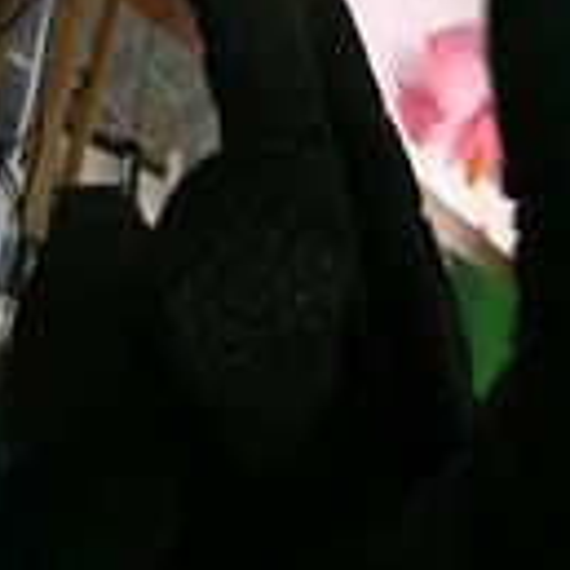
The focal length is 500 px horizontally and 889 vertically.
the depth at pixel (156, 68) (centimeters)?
183.2 centimeters
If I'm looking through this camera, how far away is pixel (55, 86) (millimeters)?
733 millimeters
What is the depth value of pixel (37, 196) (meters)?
0.724 meters
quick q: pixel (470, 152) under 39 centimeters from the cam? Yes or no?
yes
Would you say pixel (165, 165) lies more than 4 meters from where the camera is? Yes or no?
no
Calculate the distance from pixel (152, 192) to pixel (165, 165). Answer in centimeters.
8.7 centimeters
